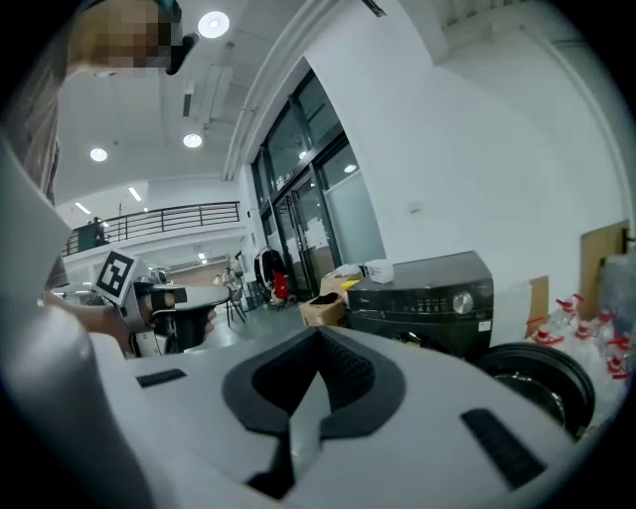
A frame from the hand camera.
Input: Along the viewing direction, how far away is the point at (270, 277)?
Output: approximately 324.7 centimetres
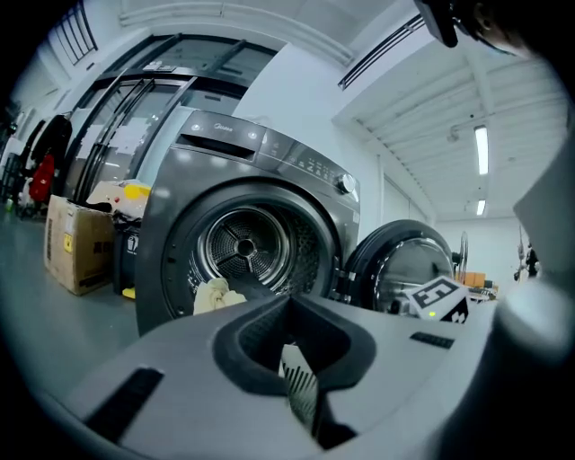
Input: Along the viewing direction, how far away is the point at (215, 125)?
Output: approximately 25.4 centimetres
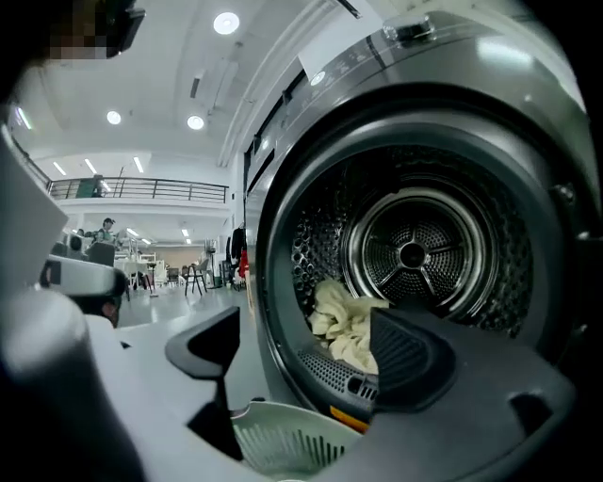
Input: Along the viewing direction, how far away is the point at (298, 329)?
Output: approximately 27.7 centimetres
